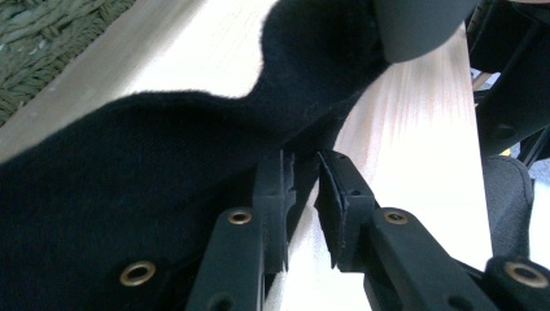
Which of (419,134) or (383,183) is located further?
(419,134)

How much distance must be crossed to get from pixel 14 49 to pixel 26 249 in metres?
0.06

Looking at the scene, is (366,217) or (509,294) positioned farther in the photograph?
(366,217)

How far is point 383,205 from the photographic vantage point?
0.394 ft

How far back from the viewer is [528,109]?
28.5 cm

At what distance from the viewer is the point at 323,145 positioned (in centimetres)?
11.1

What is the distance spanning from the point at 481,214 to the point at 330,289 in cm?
9.0

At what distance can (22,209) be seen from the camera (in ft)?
0.23

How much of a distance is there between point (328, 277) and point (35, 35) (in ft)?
0.43

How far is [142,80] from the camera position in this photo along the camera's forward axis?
0.12 m

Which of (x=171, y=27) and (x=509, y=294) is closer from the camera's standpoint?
(x=509, y=294)

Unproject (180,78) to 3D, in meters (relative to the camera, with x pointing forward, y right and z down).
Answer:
(0.124, -0.041, -0.034)

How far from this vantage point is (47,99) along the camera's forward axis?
0.340ft

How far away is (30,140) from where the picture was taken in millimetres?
96

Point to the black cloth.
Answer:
(130, 188)

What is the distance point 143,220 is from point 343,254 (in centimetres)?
5.6

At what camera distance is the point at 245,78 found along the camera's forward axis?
13.3 cm

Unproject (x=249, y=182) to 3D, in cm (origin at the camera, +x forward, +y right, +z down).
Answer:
(9.1, -0.8, 0.9)
